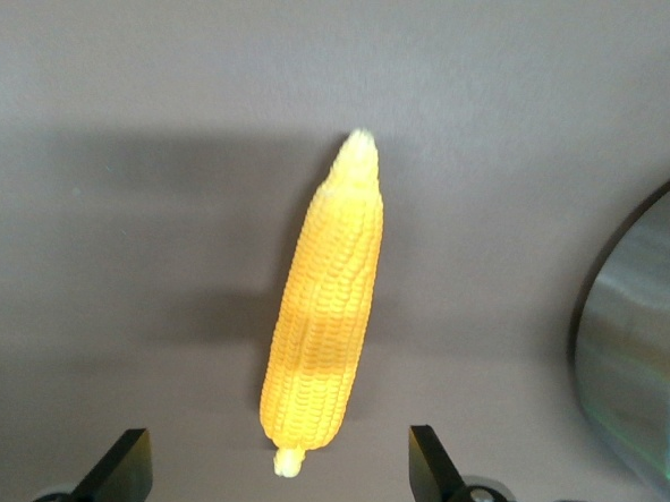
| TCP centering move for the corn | Right 1 inch, up 1 inch |
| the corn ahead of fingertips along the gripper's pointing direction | 2 inches |
